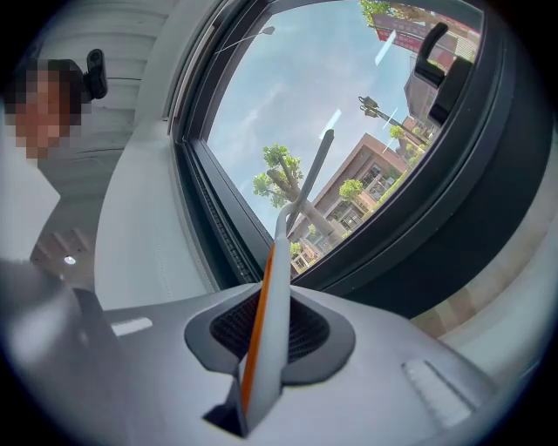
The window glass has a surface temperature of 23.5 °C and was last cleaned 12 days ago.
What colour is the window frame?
Black
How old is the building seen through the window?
Can't tell from the photo
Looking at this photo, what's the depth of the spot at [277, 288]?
8.7 cm
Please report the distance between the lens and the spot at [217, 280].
24.4 cm
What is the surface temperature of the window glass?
The window glass has a surface temperature of 23.5 °C.
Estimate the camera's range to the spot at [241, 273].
22.7 cm
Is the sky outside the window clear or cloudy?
Cloudy
